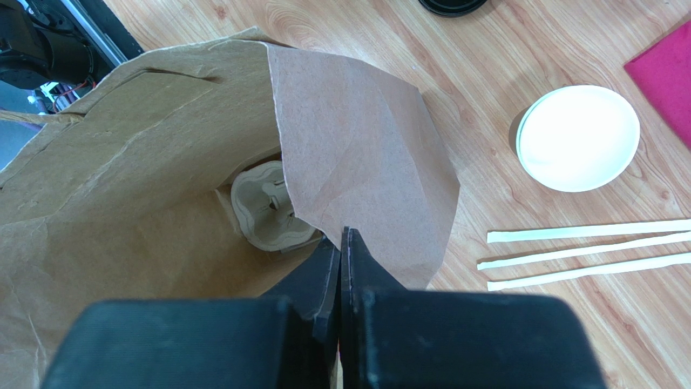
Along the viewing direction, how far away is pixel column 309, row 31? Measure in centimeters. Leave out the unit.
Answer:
41.7
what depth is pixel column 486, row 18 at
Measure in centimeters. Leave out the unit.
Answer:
37.6
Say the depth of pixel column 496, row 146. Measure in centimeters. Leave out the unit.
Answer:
40.0
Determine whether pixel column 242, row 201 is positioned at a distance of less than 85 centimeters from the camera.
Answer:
Yes
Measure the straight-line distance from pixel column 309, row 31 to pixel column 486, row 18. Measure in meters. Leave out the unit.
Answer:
0.201
